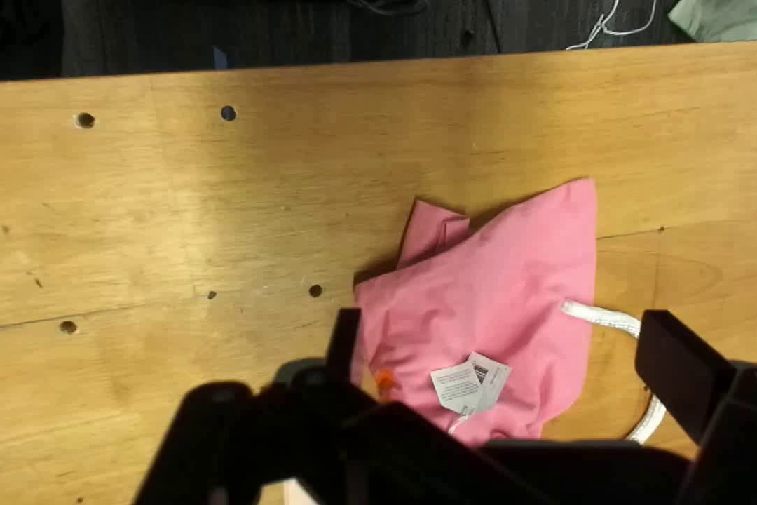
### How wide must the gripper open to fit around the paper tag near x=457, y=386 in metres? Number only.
0.032

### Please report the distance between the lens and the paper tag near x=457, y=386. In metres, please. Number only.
0.370

